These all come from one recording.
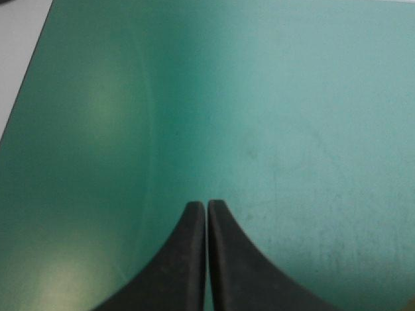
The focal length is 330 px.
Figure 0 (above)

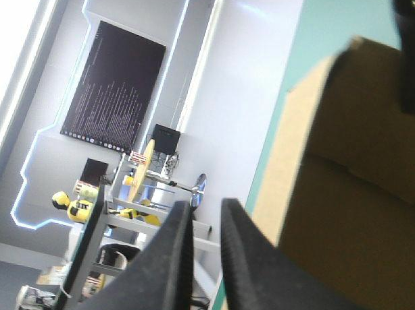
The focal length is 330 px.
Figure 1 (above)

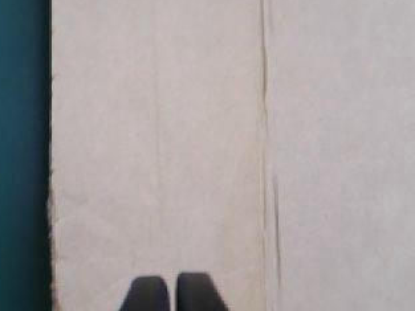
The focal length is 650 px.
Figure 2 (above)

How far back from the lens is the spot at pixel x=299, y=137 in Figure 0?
Depth: 423 millimeters.
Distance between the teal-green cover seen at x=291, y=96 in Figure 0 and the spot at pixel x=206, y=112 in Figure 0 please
Around 119 millimeters, point to point.
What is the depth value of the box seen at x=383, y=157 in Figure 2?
Roughly 312 millimeters from the viewpoint.
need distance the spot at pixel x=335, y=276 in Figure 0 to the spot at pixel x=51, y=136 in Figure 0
378 millimeters
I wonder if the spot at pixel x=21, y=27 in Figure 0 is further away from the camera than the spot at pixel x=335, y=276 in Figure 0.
Yes.
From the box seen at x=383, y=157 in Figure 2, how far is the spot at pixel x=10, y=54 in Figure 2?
Around 176 millimeters.
